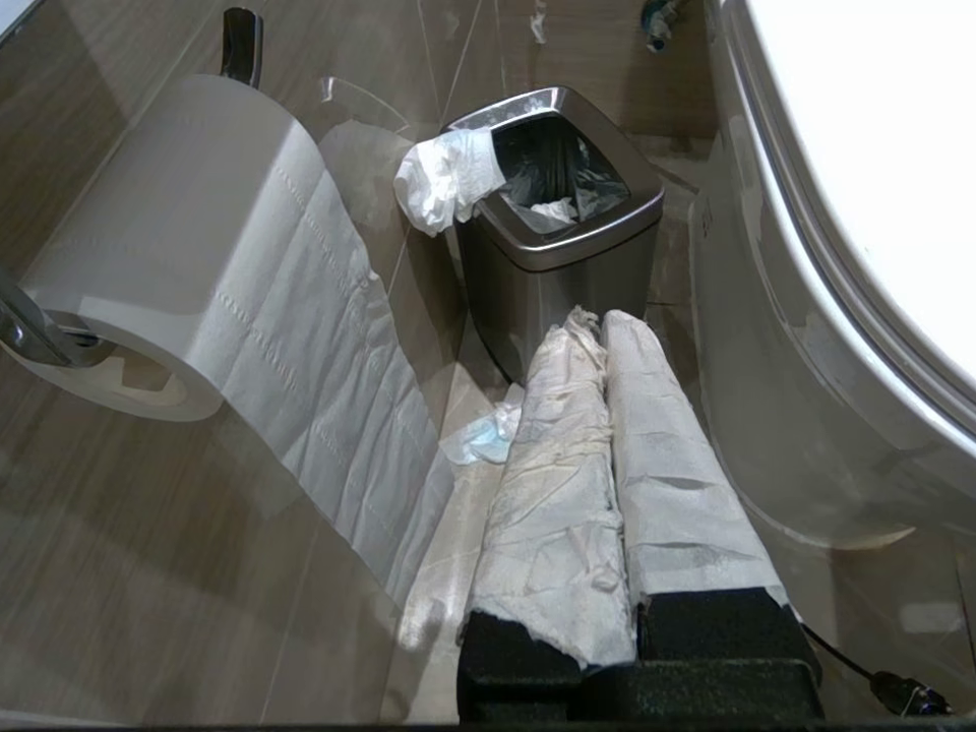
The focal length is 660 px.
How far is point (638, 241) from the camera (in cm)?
66.3
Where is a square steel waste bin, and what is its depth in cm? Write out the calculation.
Position in the image: (544, 265)
Opposite edges: (460, 250), (661, 210)
Apparent size = √((661 - 460)² + (250 - 210)²) = 205 px
True size ≈ 21.6 cm
Distance = focal length × true size / apparent size = 660 × 21.6 / 205 = 69.5 cm
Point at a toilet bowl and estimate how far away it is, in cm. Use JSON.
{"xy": [936, 215], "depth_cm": 39.6}
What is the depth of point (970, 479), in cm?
35.9
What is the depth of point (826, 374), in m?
0.440
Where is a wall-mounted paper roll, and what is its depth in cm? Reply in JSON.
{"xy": [204, 262], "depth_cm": 18.6}
